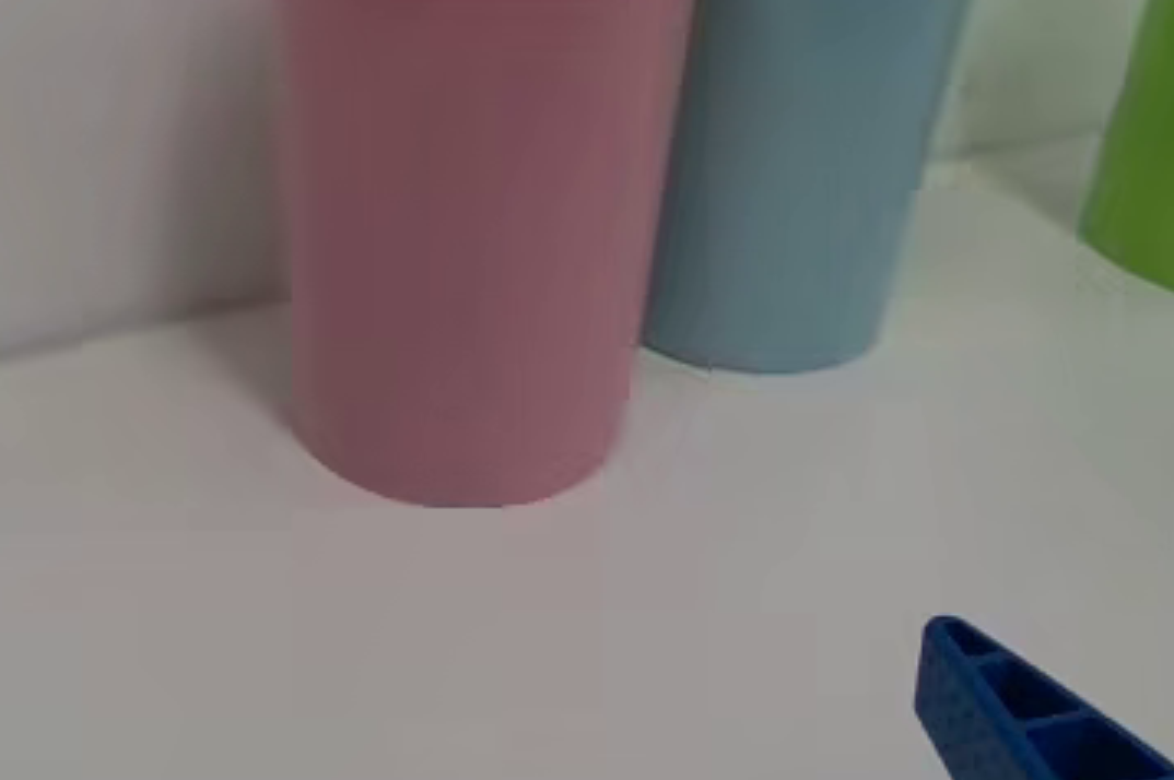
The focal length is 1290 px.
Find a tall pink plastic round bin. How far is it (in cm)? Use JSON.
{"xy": [473, 119], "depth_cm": 42.9}
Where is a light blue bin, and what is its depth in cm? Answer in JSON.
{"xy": [828, 11], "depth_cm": 51.2}
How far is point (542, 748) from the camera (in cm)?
40.5
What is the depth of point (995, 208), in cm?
78.8
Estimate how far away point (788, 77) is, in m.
0.53
